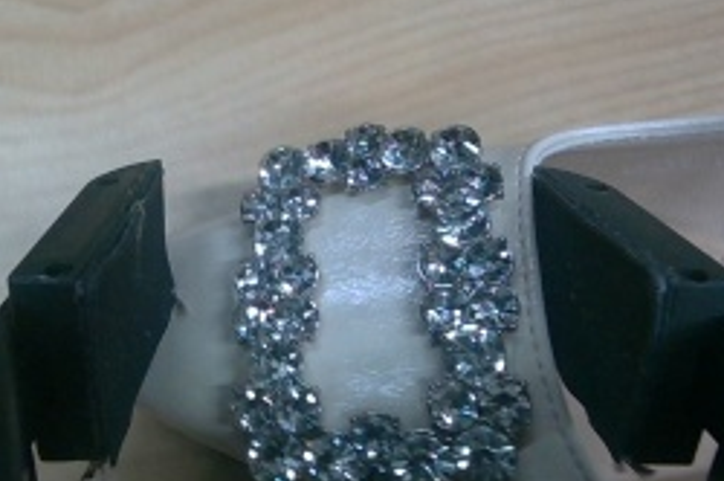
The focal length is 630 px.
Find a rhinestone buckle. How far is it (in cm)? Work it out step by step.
Position in the image: (375, 465)
Endpoints: (236, 320), (516, 320)
Size in the image = 516 - 236 = 280 px
Actual size: about 4.2 cm
Distance from the camera = focal length * actual size / size in the image = 630 * 4.2 / 280 = 9.4 cm
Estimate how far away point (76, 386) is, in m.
0.072
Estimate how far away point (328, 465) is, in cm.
8.9
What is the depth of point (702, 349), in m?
0.070
